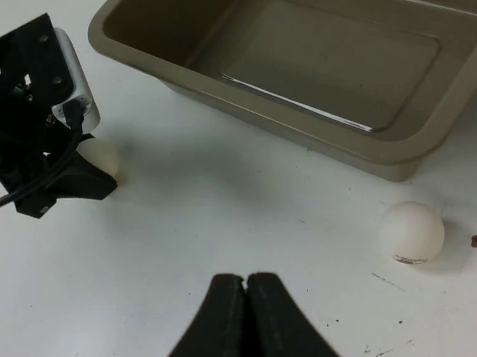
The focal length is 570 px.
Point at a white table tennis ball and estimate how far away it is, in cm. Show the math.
Position in the image: (412, 227)
Edges: (379, 232), (444, 232)
Size in pixels = 444 - 379 = 65 px
True size ≈ 3.9 cm
Depth = focal length × true size / size in pixels = 570 × 3.9 / 65 = 34.2 cm
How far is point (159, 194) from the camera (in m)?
0.478
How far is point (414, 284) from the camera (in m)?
0.374
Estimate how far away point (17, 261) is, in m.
0.491
